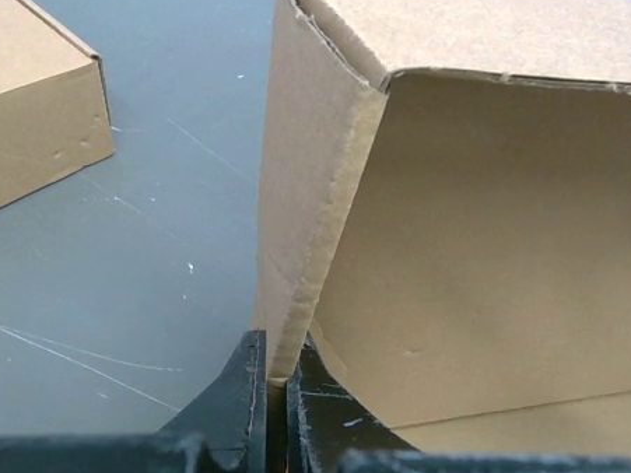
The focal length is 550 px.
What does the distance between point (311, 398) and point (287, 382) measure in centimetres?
1.0

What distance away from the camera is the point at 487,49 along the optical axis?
8.9 cm

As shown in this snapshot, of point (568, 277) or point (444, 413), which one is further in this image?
point (444, 413)

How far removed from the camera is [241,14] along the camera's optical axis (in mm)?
478

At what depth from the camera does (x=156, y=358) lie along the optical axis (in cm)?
24.4

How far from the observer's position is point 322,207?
0.085m

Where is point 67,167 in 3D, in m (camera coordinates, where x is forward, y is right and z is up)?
(0.307, -0.142, 0.040)

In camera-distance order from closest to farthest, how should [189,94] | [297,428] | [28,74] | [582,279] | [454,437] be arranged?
[297,428], [582,279], [454,437], [28,74], [189,94]

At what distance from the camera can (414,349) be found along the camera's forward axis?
0.211 meters

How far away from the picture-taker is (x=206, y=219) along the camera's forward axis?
0.309 m

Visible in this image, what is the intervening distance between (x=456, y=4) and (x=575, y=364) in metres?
0.185

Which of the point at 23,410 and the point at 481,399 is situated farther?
the point at 481,399

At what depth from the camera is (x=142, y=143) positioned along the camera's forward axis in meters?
0.342

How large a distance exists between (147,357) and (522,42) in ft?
0.672

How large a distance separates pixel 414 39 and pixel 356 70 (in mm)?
13

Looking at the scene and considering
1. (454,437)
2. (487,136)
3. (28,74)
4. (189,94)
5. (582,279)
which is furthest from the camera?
(189,94)

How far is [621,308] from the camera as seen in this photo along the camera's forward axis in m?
0.227

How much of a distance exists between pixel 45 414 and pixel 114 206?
0.413 ft

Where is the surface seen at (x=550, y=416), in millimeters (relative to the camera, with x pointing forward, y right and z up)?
(252, 107, -82)

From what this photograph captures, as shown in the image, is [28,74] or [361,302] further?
[28,74]

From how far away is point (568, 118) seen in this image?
16.9cm

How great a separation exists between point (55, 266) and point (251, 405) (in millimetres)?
215

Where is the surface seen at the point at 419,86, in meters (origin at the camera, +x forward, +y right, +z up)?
(0.152, 0.027, 0.040)
